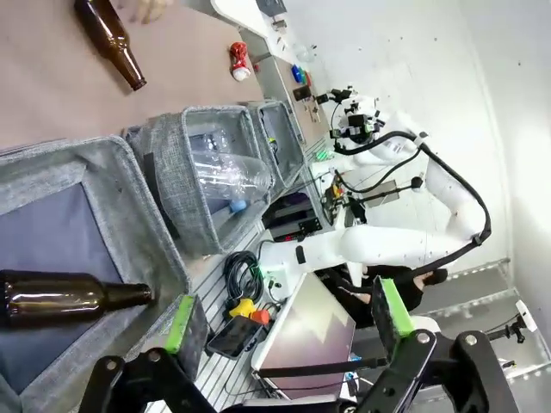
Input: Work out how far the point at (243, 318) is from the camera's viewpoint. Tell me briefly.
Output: 28.5 in.
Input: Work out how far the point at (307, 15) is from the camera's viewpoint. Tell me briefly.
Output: 111.9 in.
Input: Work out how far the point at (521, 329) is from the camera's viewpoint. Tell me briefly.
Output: 17.7 in.
